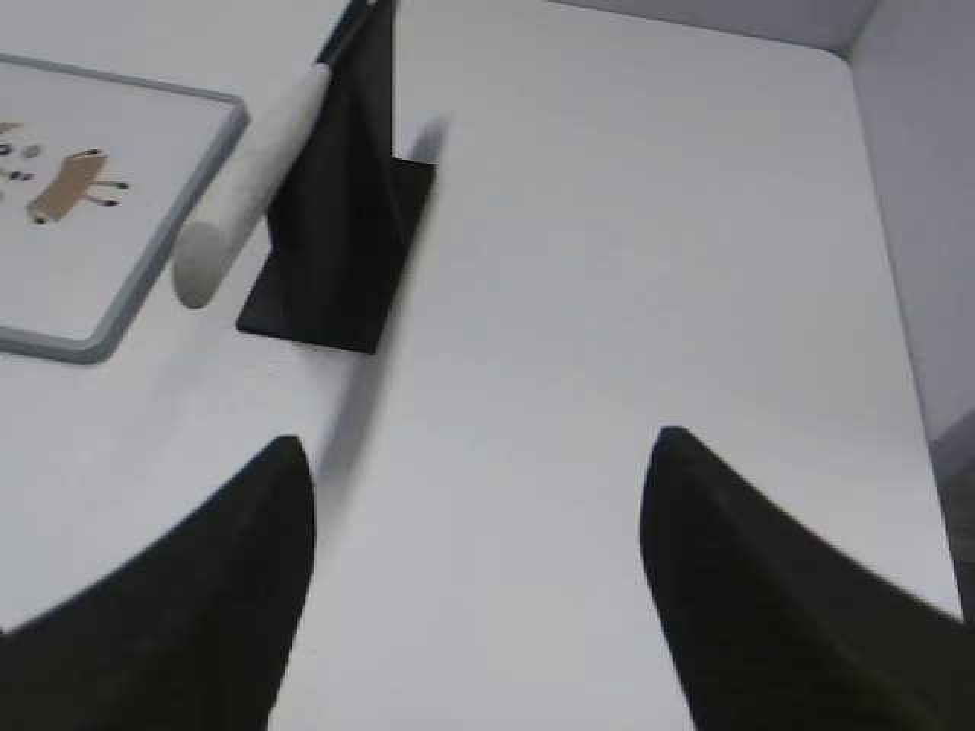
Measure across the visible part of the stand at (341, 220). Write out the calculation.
Real span: about 17.4 cm
Endpoints: (303, 342), (393, 54)
Apparent span = sqrt((393 - 303)^2 + (342 - 54)^2) = 302 px
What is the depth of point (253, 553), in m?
0.092
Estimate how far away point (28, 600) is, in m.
0.318
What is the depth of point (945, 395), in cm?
40.9
